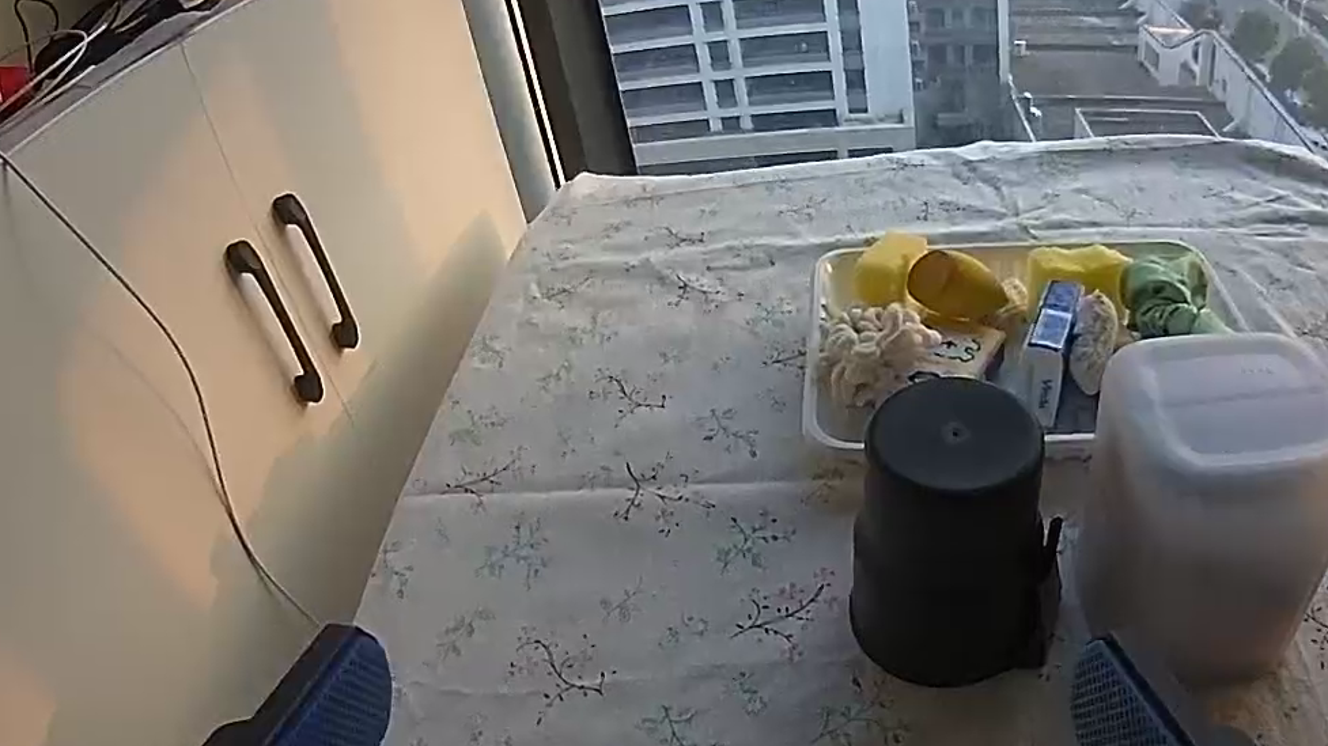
1. Estimate how far from the lens the white cabinet @ (55,402) is. Round it.
33 cm
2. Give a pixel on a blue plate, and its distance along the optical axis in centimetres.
No blue plate in view
3. Locate a green cloth and estimate the distance from the camera (centimetres).
(1169,296), 45 cm
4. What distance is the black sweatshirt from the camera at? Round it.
No black sweatshirt visible
5. Point to the black cylinder, then give the depth in centimetres.
(952,545), 30 cm
